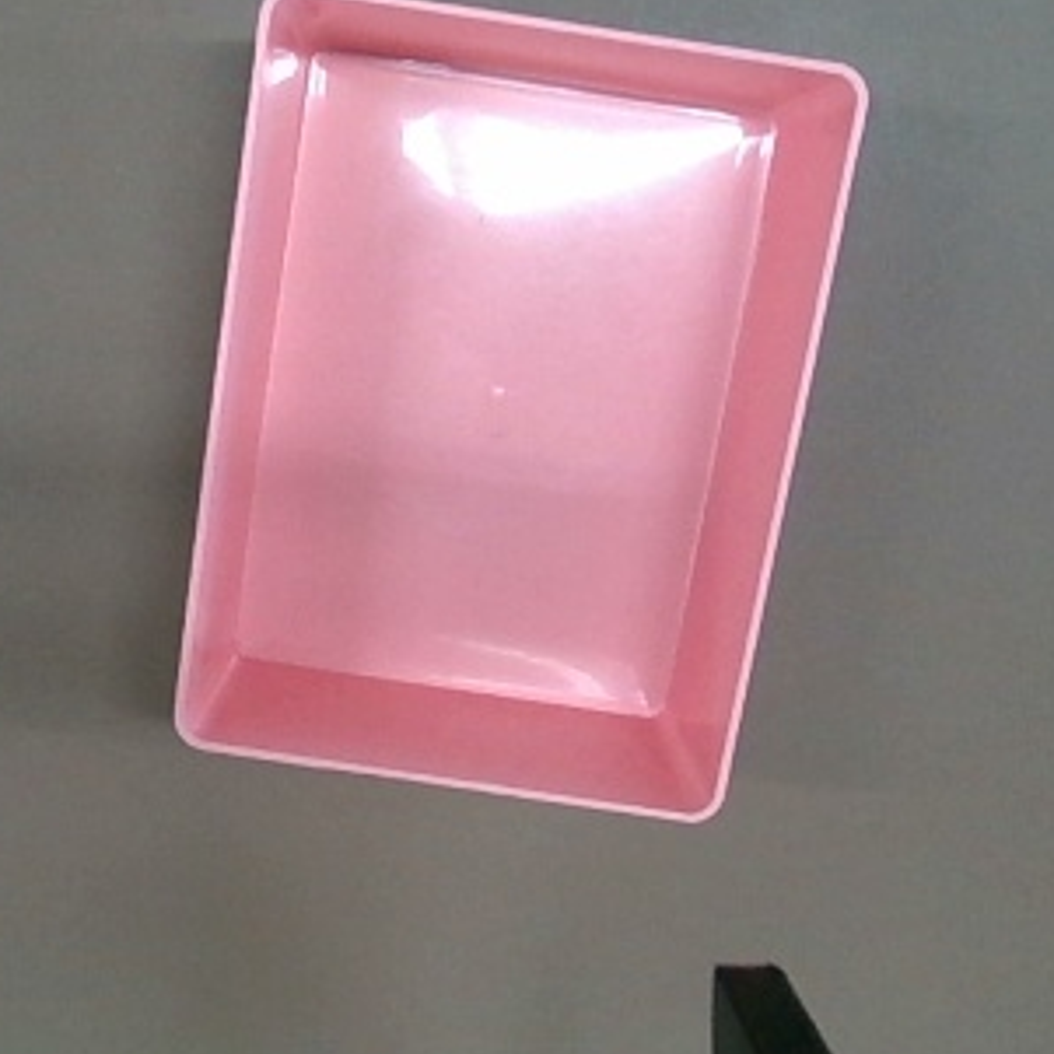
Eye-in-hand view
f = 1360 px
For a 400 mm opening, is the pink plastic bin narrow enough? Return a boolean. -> True
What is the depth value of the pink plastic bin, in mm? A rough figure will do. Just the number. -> 639
